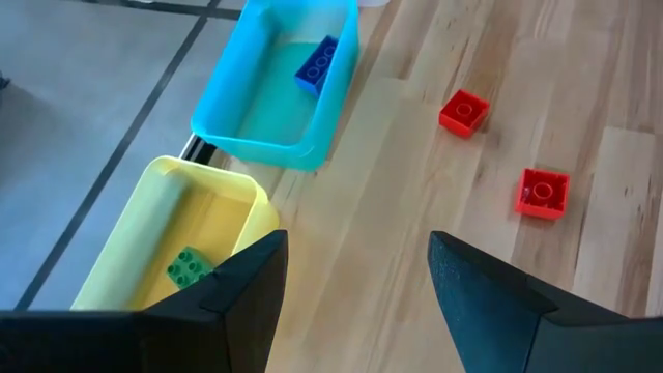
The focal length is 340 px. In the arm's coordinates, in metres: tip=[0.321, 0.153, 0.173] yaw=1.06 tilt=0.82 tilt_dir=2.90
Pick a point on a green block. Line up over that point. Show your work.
Green block: pixel (190, 267)
Spot straight below the gripper: (409, 305)
Error right in the image ≈ -0.195 m
Error up in the image ≈ 0.036 m
Image right, in the arm's axes = (cos(yaw), sin(yaw)) = (cos(1.06), sin(1.06)) = (0.489, 0.872)
Image up, in the arm's axes = (-sin(yaw), cos(yaw)) = (-0.872, 0.489)
Move = error right · image right + error up · image up = -0.195 · (0.489, 0.872) + 0.036 · (-0.872, 0.489) = (-0.127, -0.152) m
New position = tip + move = (0.321, 0.153) + (-0.127, -0.152) = (0.194, 0.001) m
Distance to move = √((-0.127)² + (-0.152)²) = 0.198 m
Lined up before the move (within 0.02 m)? 0.198 ≥ 0.02, so no
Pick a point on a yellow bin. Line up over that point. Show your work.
Yellow bin: pixel (199, 206)
Spot straight below the gripper: (409, 305)
Error right in the image ≈ -0.209 m
Error up in the image ≈ 0.105 m
Image right, in the arm's axes = (cos(yaw), sin(yaw)) = (cos(1.06), sin(1.06)) = (0.489, 0.872)
Image up, in the arm's axes = (-sin(yaw), cos(yaw)) = (-0.872, 0.489)
Move = error right · image right + error up · image up = -0.209 · (0.489, 0.872) + 0.105 · (-0.872, 0.489) = (-0.194, -0.131) m
New position = tip + move = (0.321, 0.153) + (-0.194, -0.131) = (0.127, 0.022) m
Distance to move = √((-0.194)² + (-0.131)²) = 0.234 m
Lined up before the move (within 0.02 m)? 0.234 ≥ 0.02, so no
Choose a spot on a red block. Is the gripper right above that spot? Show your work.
Red block: pixel (463, 113)
Spot straight below the gripper: (409, 305)
Error right in the image ≈ 0.064 m
Error up in the image ≈ 0.162 m
Image right, in the arm's axes = (cos(yaw), sin(yaw)) = (cos(1.06), sin(1.06)) = (0.489, 0.872)
Image up, in the arm's axes = (-sin(yaw), cos(yaw)) = (-0.872, 0.489)
Move = error right · image right + error up · image up = 0.064 · (0.489, 0.872) + 0.162 · (-0.872, 0.489) = (-0.110, 0.135) m
New position = tip + move = (0.321, 0.153) + (-0.110, 0.135) = (0.211, 0.288) m
Distance to move = √((-0.110)² + 0.135²) = 0.174 m
Lined up (within 0.02 m)? 0.174 ≥ 0.02, so no
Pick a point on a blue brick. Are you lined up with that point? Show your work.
Blue brick: pixel (312, 74)
Spot straight below the gripper: (409, 305)
Error right in the image ≈ -0.077 m
Error up in the image ≈ 0.232 m
Image right, in the arm's axes = (cos(yaw), sin(yaw)) = (cos(1.06), sin(1.06)) = (0.489, 0.872)
Image up, in the arm's axes = (-sin(yaw), cos(yaw)) = (-0.872, 0.489)
Move = error right · image right + error up · image up = -0.077 · (0.489, 0.872) + 0.232 · (-0.872, 0.489) = (-0.240, 0.046) m
New position = tip + move = (0.321, 0.153) + (-0.240, 0.046) = (0.081, 0.199) m
Distance to move = √((-0.240)² + 0.046²) = 0.244 m
Lined up (within 0.02 m)? 0.244 ≥ 0.02, so no
